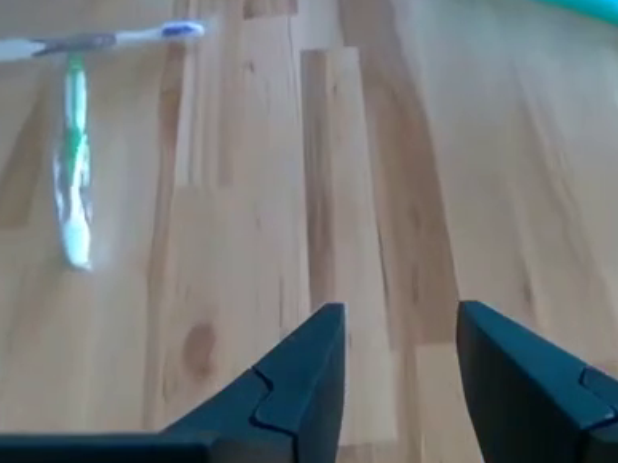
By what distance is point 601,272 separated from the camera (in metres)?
0.296

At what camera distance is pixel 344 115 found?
36.5cm

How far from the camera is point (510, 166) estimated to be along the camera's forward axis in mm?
333

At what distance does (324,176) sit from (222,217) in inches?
2.82

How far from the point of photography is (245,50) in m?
0.402

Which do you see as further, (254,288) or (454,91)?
(454,91)

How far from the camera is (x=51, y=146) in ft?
1.249

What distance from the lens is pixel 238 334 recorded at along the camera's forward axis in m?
0.307

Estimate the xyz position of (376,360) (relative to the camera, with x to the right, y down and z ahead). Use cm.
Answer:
(3.8, 7.2, 29.0)

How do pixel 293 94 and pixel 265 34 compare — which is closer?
pixel 293 94

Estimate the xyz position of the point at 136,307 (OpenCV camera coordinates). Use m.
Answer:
(-0.102, 0.045, 0.322)

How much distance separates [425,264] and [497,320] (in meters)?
0.222

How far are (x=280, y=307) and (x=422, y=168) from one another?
0.426 feet

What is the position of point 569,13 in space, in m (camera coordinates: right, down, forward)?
(0.203, -0.170, 0.385)

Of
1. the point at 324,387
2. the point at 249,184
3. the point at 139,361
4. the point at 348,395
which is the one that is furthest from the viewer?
the point at 249,184

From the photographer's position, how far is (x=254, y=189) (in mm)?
348

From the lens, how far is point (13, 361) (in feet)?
1.036

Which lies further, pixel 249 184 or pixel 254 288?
pixel 249 184

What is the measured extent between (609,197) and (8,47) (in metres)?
0.457

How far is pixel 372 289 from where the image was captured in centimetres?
30.8

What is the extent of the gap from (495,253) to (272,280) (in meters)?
0.137

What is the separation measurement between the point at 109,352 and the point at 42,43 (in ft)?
0.854

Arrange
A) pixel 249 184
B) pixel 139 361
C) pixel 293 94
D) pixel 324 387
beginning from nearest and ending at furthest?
1. pixel 324 387
2. pixel 139 361
3. pixel 249 184
4. pixel 293 94
